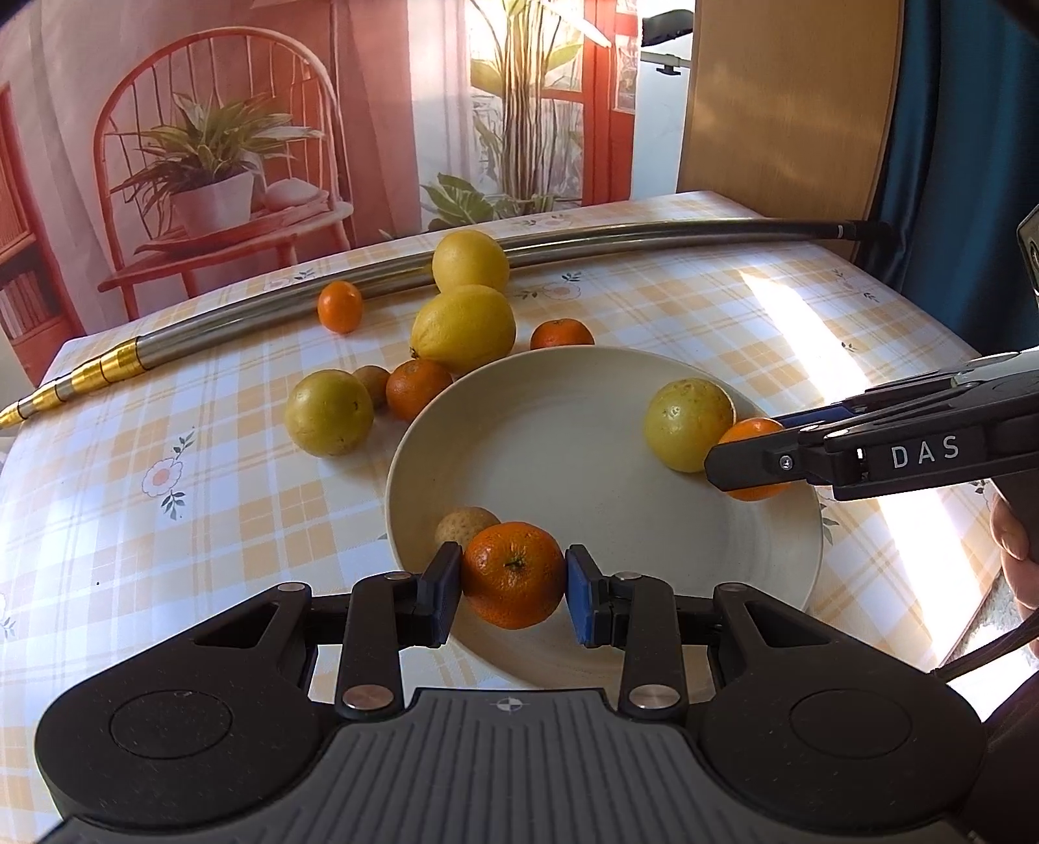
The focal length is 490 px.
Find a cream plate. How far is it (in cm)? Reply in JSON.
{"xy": [584, 454], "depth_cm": 24.5}
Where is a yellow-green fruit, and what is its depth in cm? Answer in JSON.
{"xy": [329, 421], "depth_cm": 22.6}
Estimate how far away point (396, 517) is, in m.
0.194
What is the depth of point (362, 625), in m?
0.080
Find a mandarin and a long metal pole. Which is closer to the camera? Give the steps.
Mandarin: at (512, 574), depth ≈ 13.7 cm
Long metal pole: at (617, 236), depth ≈ 41.4 cm
Depths: 13.7 < 41.4
Closer: mandarin
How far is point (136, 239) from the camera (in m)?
0.558
